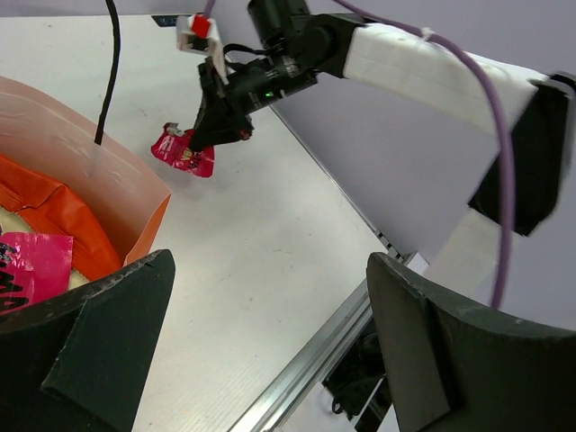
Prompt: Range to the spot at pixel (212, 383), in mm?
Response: In this image, the depth of the spot at pixel (212, 383) is roughly 449 millimeters.

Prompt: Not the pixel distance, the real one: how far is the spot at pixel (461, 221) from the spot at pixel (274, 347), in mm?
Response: The direct distance between the spot at pixel (461, 221) and the spot at pixel (274, 347) works out to 307 millimeters.

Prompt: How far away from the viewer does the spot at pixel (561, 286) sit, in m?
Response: From where the picture was taken, the spot at pixel (561, 286) is about 0.597 meters away.

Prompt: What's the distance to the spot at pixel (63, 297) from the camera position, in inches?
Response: The camera sees the spot at pixel (63, 297) at a depth of 3.7 inches.

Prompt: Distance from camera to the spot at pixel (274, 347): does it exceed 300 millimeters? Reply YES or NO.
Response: YES

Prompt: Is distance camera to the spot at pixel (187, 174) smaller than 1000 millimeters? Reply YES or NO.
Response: YES

